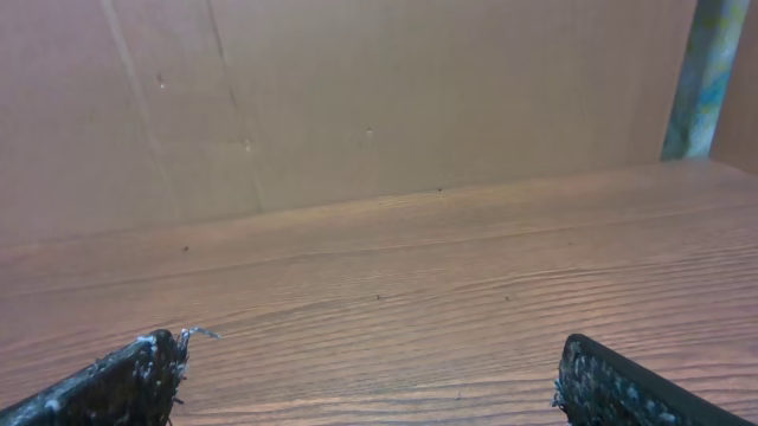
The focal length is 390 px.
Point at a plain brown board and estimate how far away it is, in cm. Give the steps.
Position in the image: (406, 96)
Opposite edges: (239, 104), (670, 104)
Size in pixels = 670 − 239 = 431 px
Real size ≈ 65.9 cm
Distance from the camera = focal length × real size ÷ size in pixels = 390 × 65.9 ÷ 431 = 59.6 cm
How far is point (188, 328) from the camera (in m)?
0.399
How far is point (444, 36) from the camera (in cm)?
54.0
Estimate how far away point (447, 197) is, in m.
0.609
